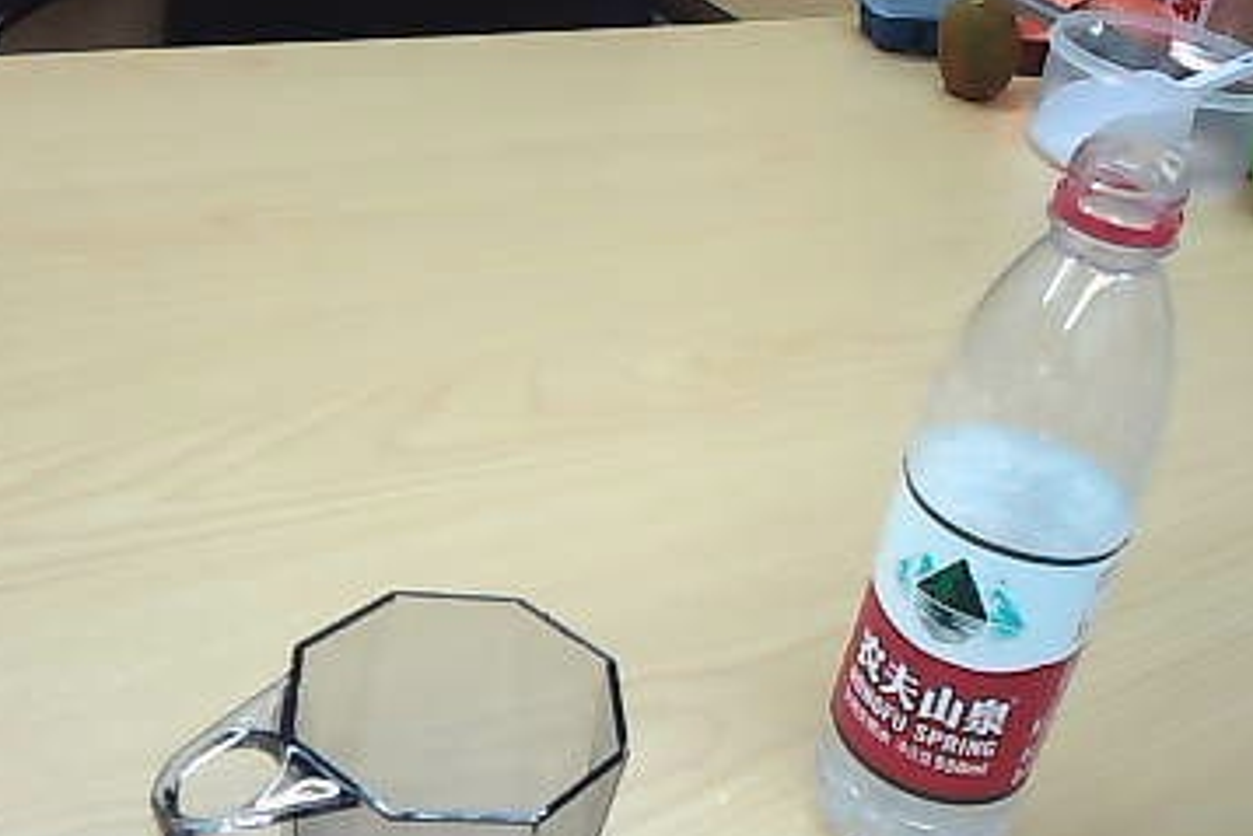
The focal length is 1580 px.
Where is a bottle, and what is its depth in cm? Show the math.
Position in the image: (1041, 431)
Edge pixels: (906, 460), (1130, 529)
Span in pixels = √((1130 − 906)² + (529 − 460)²) = 234 px
Actual span ≈ 6.1 cm
Depth = focal length × actual span / span in pixels = 1580 × 6.1 / 234 = 41.2 cm
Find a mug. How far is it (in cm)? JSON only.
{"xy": [442, 732], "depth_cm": 40.3}
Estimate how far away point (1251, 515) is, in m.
0.70
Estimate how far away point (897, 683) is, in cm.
45.2
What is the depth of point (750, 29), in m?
1.15
